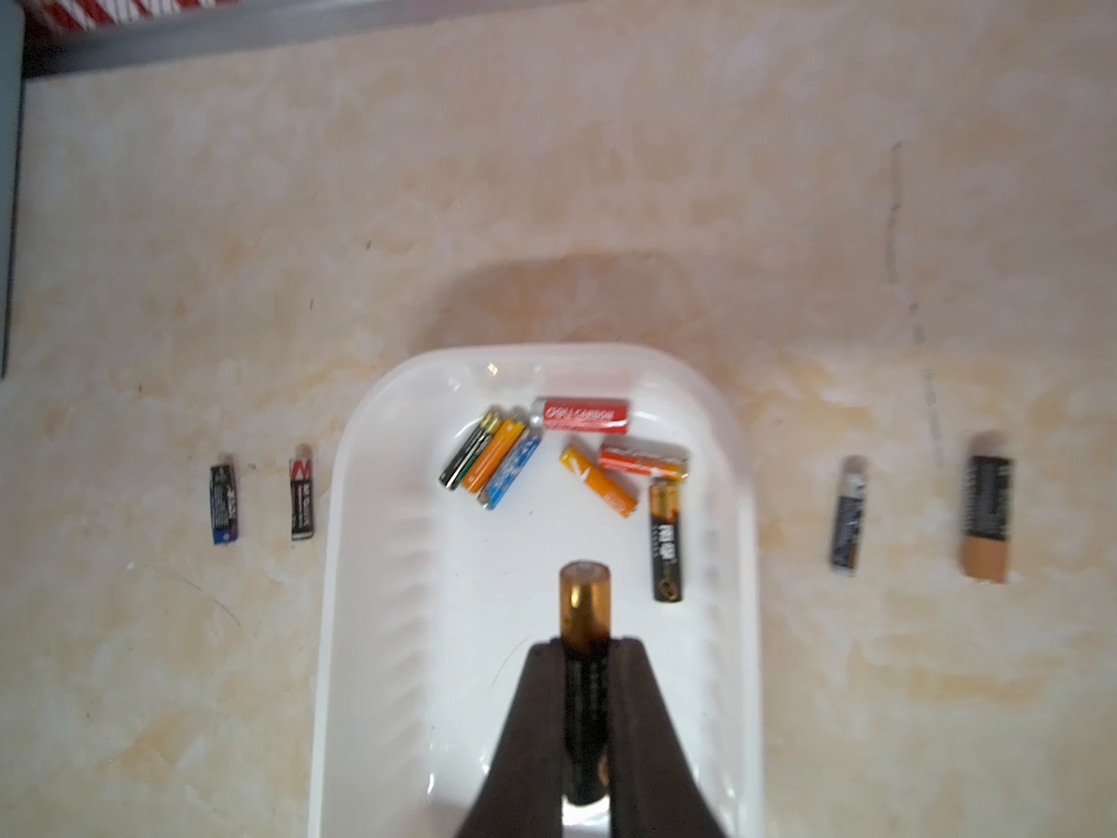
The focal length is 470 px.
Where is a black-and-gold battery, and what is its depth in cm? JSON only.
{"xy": [663, 496], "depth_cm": 21.9}
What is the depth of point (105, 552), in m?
0.293
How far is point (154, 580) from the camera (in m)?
0.283
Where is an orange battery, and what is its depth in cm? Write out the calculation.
Location: (570, 458)
Edges: (563, 452), (632, 512)
Apparent size = sqrt((632 - 563)^2 + (512 - 452)^2) = 91 px
Real size: about 4.3 cm
Distance = focal length * real size / apparent size = 470 * 4.3 / 91 = 22.2 cm
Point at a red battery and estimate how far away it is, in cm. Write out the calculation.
Location: (565, 414)
Edges: (532, 414), (627, 417)
Apparent size = sqrt((627 - 532)^2 + (417 - 414)^2) = 95 px
Real size: about 4.7 cm
Distance = focal length * real size / apparent size = 470 * 4.7 / 95 = 23.3 cm
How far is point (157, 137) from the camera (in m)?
0.324
